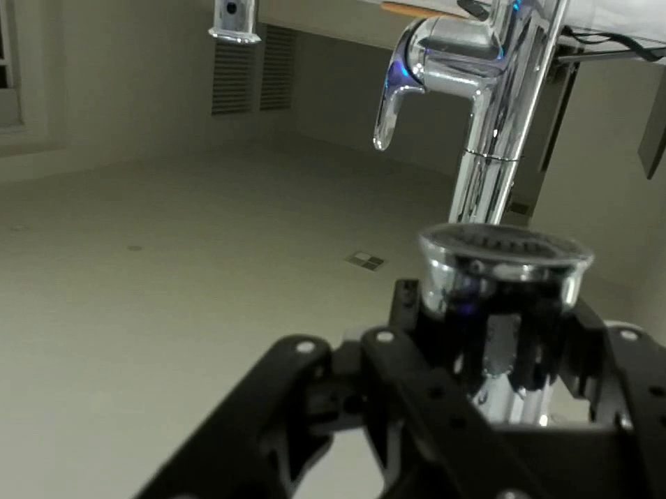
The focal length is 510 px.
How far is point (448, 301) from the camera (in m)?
0.134
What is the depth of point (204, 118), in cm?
638.4
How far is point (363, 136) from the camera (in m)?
7.802
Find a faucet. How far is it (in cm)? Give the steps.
Location: (479, 58)
Edge pixels: (387, 72), (531, 118)
Apparent span = sqrt((531 - 387)^2 + (118 - 72)^2) = 151 px
Physical span: about 9.6 cm
Depth = focal length * physical span / apparent span = 510 * 9.6 / 151 = 32.4 cm
